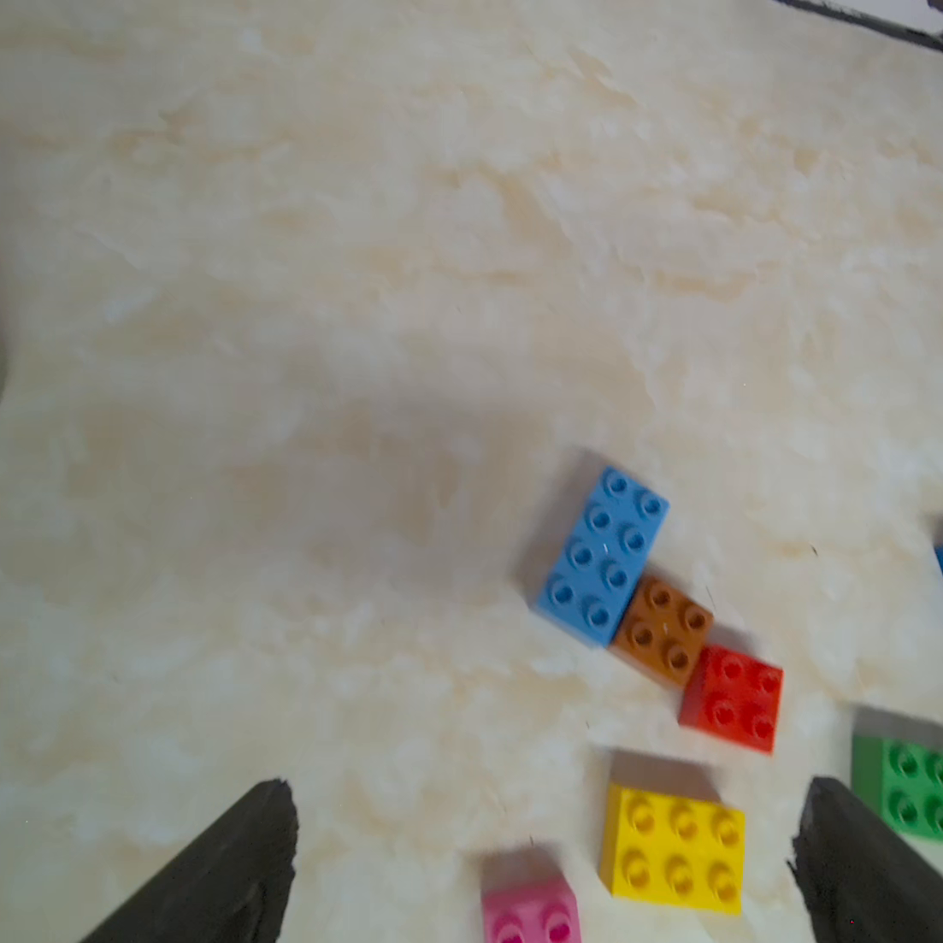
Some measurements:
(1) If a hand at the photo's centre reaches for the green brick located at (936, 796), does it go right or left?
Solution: right
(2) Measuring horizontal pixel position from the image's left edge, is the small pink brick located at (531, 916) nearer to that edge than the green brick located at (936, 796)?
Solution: yes
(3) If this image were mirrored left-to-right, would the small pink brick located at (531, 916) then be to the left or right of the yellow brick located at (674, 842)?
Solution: right
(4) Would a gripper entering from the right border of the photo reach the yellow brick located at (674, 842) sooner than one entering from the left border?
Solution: yes
